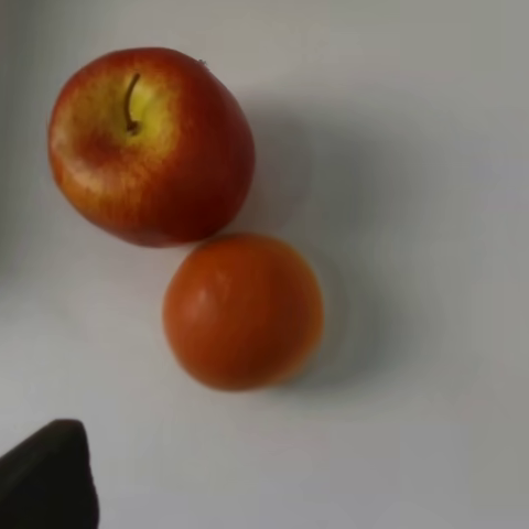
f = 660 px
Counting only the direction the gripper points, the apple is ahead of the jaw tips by 147 millimetres.
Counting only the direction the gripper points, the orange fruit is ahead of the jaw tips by 125 millimetres.
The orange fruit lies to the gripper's left.
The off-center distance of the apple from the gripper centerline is 69 millimetres left.
